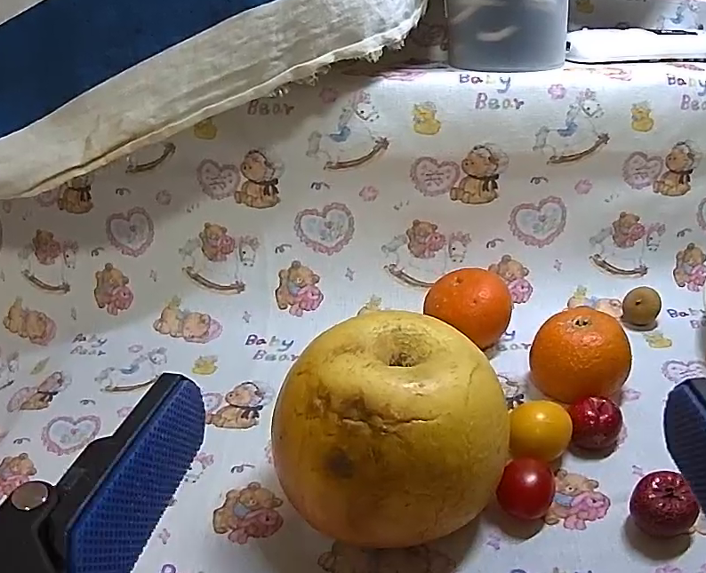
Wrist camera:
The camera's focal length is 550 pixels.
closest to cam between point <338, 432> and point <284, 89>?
point <338, 432>
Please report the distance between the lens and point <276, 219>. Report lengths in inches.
13.2
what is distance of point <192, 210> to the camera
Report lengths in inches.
13.2
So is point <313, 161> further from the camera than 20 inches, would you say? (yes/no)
No
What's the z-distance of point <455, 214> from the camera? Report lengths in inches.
12.8
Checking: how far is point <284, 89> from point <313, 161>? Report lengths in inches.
2.1
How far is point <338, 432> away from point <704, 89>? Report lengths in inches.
11.7
